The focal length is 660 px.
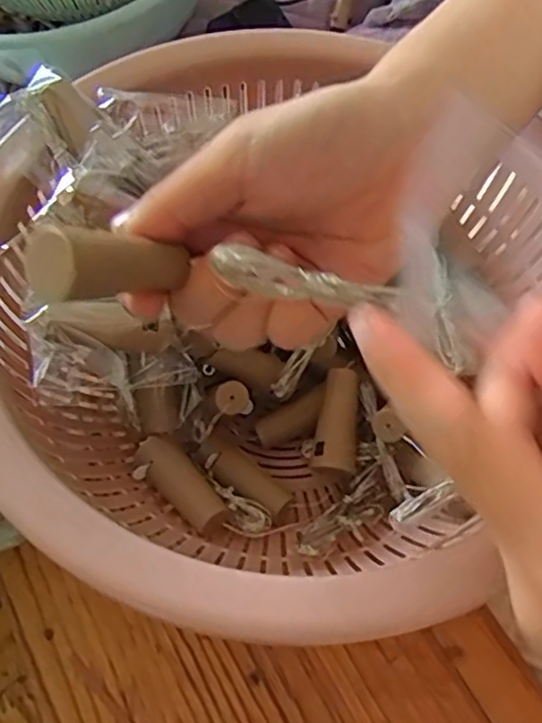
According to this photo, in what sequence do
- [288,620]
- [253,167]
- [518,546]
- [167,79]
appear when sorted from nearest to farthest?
1. [518,546]
2. [253,167]
3. [288,620]
4. [167,79]

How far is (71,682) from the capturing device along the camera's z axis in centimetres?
31.4

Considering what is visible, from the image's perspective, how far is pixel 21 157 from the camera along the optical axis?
29.3 cm

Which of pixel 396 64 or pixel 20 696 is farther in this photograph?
pixel 20 696

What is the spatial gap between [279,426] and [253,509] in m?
0.050

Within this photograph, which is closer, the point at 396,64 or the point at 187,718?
the point at 396,64

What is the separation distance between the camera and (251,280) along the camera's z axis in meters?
0.192

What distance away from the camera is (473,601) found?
21.5 cm

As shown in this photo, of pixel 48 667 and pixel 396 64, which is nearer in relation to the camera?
pixel 396 64

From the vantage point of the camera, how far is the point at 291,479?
0.340 m

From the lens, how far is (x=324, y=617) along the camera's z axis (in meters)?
0.213

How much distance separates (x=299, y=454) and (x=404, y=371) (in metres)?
0.197

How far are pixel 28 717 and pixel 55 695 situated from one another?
13 mm

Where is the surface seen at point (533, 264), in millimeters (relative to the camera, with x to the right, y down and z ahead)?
(131, -49, 325)

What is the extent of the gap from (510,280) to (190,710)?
25.3 centimetres

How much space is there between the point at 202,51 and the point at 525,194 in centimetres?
18.0

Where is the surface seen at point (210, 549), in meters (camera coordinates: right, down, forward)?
(-0.025, 0.078, 0.288)

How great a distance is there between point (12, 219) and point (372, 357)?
204 mm

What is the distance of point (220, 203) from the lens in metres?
0.204

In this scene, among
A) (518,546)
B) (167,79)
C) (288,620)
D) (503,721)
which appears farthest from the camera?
(167,79)

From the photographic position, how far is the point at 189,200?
20.2 cm

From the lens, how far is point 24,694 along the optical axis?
1.028ft

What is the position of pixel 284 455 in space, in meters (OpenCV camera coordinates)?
(0.007, 0.047, 0.345)
